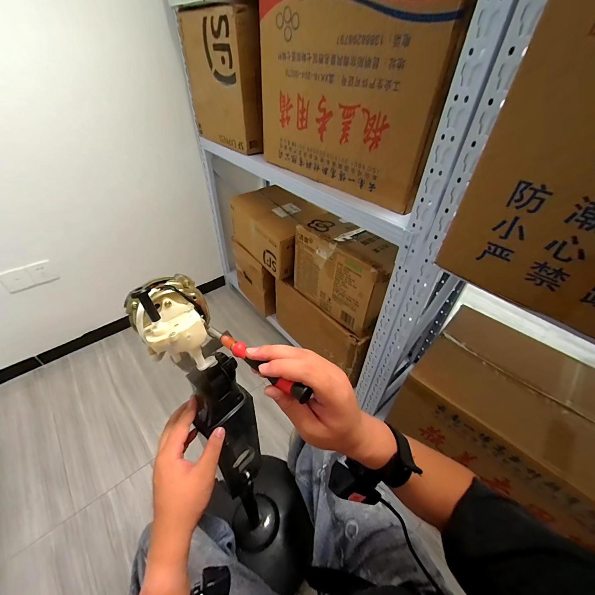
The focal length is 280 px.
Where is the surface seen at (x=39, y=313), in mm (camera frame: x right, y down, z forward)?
(-1333, 84, 1434)

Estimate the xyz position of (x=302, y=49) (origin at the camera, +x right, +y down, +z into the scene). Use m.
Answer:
(0.014, -0.632, 0.707)

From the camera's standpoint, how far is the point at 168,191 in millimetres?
1644

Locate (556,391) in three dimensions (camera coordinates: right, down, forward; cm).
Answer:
(83.4, 30.2, 89.5)

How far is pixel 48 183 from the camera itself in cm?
136.7

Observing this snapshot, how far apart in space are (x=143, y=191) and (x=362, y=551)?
1819 millimetres

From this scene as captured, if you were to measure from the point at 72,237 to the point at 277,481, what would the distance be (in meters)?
1.56

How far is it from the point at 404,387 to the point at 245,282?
99.5 centimetres

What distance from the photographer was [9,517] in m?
0.95

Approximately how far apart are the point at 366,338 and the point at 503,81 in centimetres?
73.1

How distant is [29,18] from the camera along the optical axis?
1229 millimetres

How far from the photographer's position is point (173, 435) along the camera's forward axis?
1.159 ft

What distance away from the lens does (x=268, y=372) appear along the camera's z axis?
248 mm

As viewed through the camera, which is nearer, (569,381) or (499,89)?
(499,89)

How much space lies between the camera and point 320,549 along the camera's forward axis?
1.787ft

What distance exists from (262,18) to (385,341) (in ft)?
3.24

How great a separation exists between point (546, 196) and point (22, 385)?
1.96 meters

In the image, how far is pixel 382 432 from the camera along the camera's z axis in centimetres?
31.7

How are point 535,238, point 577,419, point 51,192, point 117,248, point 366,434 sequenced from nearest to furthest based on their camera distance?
point 366,434
point 535,238
point 577,419
point 51,192
point 117,248

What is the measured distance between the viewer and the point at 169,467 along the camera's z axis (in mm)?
326

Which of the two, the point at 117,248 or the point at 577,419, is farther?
the point at 117,248

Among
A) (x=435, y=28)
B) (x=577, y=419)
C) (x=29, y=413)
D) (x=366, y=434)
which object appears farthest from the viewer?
(x=29, y=413)
